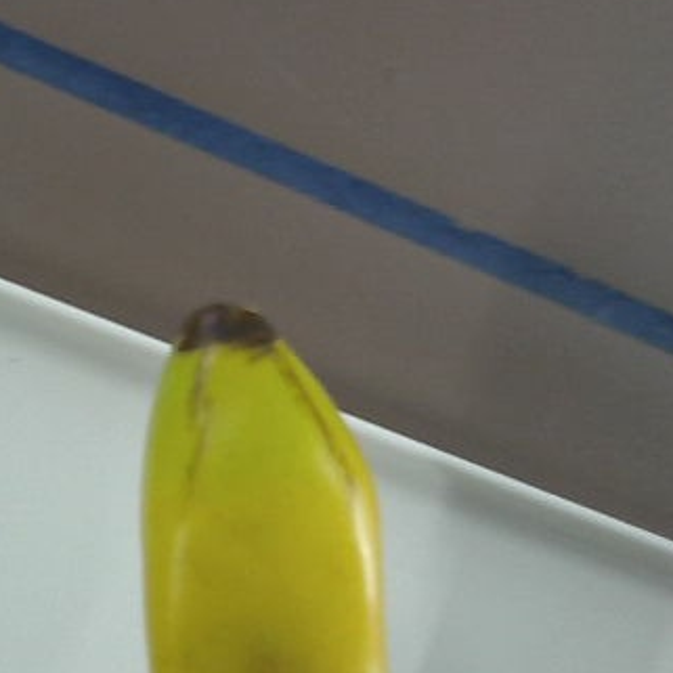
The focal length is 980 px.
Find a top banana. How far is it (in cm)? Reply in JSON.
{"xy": [263, 535], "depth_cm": 13.4}
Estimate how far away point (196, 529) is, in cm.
13.6
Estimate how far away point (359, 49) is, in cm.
24.5
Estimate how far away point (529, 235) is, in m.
0.246
